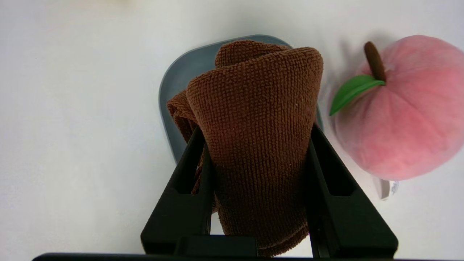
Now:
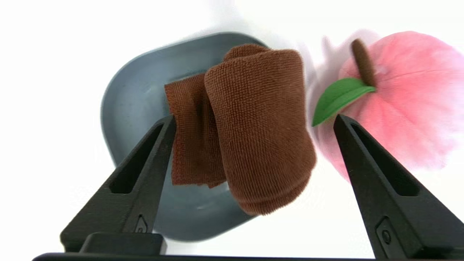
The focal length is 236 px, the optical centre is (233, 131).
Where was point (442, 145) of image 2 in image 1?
[443, 128]
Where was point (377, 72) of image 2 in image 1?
[386, 69]
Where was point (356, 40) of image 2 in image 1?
[368, 43]
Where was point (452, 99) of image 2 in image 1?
[451, 89]
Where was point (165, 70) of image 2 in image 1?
[208, 65]
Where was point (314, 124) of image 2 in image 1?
[331, 114]
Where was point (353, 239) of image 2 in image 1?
hidden
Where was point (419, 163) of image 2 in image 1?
[423, 144]
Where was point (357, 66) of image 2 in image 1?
[369, 63]
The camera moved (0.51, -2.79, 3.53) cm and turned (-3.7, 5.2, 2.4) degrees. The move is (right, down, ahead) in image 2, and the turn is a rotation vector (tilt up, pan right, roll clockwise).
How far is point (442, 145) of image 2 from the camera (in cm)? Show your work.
Same point in image 1: (443, 128)
Lens distortion: small
Corrected for the turn = (443, 128) rotated by (3.7, -5.2, -2.4) degrees = (408, 106)
Parallax in y = 106 - 145 = -39 px
Pixels from centre = 106 - 131 = -25 px
Depth = (focal length · move down - pixels from centre · move ahead) / parallax = (236 · (-2.79) - (-25) · 3.53) / (-39) = (-658.44 - (-88.25)) / (-39) = -570.19 / (-39) = 14.6 cm
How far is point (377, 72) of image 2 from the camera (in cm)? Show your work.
Same point in image 1: (386, 69)
Lens distortion: small
Corrected for the turn = (386, 69) rotated by (3.7, -5.2, -2.4) degrees = (357, 50)
Parallax in y = 50 - 72 = -22 px
Pixels from centre = 50 - 131 = -81 px
Depth = (focal length · move down - pixels from centre · move ahead) / parallax = (236 · (-2.79) - (-81) · 3.53) / (-22) = (-658.44 - (-285.93)) / (-22) = -372.51 / (-22) = 16.9 cm
